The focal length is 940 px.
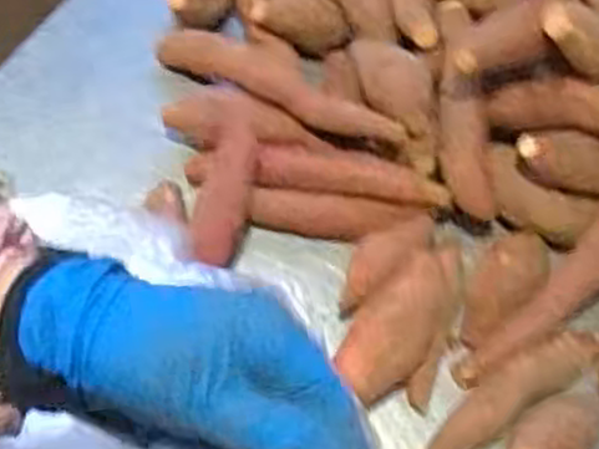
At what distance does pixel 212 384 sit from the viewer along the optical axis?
1.110ft

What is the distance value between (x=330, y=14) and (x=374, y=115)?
0.098 m

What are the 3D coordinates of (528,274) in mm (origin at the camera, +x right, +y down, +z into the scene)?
(147, 32, 601)

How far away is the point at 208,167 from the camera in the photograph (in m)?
0.634

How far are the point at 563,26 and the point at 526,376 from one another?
8.55 inches

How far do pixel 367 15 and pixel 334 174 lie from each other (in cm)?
13.1

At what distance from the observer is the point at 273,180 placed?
0.631 metres

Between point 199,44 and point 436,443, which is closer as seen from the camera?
point 436,443

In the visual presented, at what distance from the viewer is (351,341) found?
57.8cm

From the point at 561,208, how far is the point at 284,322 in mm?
318

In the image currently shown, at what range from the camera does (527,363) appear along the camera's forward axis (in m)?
0.588

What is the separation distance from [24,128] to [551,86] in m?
0.362

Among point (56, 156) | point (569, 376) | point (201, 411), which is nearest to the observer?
point (201, 411)

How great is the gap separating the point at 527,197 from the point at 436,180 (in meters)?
0.061

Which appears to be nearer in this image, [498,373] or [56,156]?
[498,373]

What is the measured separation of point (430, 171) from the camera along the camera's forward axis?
617 millimetres

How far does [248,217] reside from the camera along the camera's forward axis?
0.637 meters

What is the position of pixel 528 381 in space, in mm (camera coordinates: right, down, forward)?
(143, 98, 587)

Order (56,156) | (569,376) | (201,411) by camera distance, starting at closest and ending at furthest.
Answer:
(201,411), (569,376), (56,156)

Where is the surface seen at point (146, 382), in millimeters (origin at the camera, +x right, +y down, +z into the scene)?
(-55, 56, 336)

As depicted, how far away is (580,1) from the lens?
576 mm

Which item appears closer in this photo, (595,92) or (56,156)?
(595,92)

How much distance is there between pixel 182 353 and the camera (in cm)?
34.0
